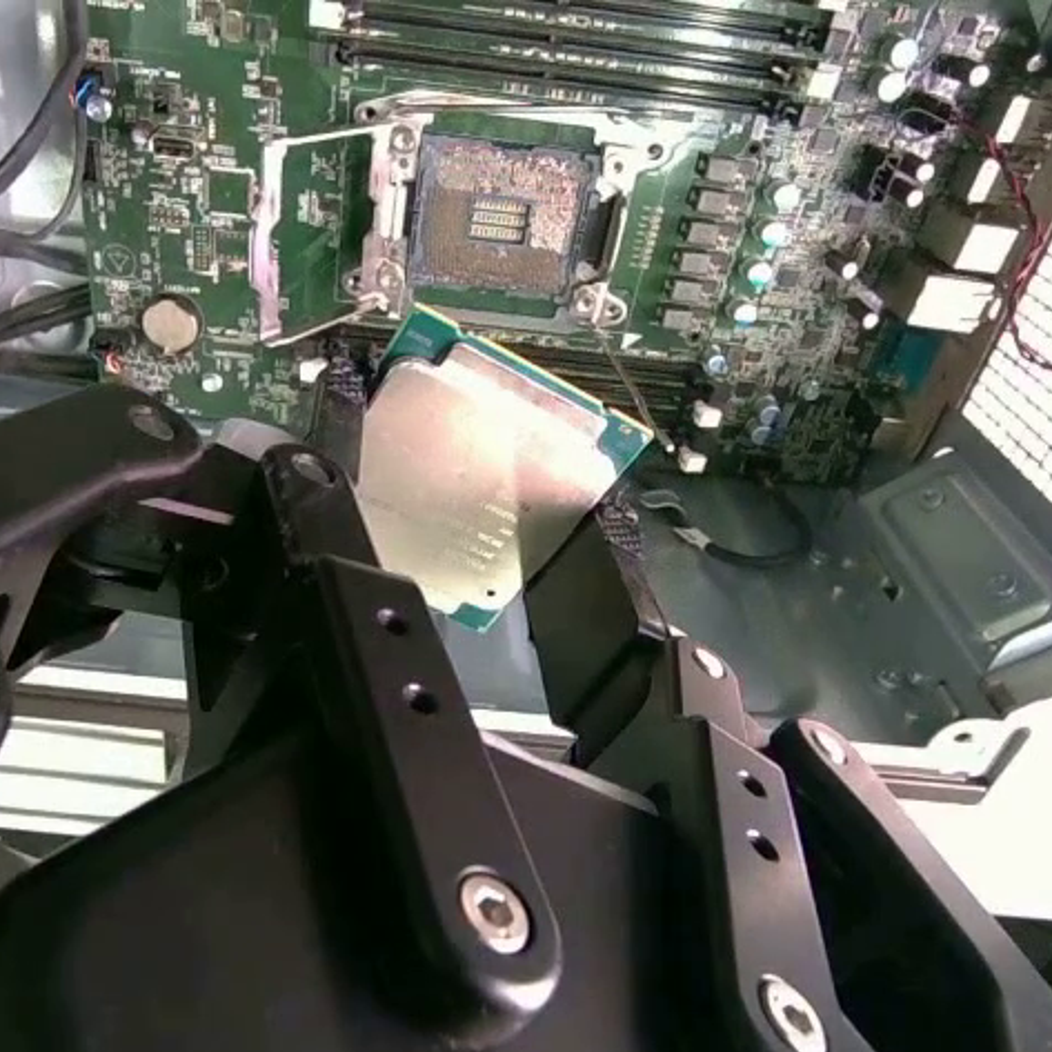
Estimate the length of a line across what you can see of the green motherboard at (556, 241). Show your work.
Physical size ≈ 30.7 cm
Endpoints: (90, 241), (1021, 241)
Size in pixels = 1021 - 90 = 931 px
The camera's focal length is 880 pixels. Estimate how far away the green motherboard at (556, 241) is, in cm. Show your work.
Distance from the camera = focal length * physical size / size in pixels = 880 * 30.7 / 931 = 29.0 cm
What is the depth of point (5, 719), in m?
0.07
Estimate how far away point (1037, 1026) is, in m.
0.08
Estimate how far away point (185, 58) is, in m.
0.28
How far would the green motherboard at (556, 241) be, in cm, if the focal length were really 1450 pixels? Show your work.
Distance from the camera = focal length * physical size / size in pixels = 1450 * 30.7 / 931 = 47.8 cm
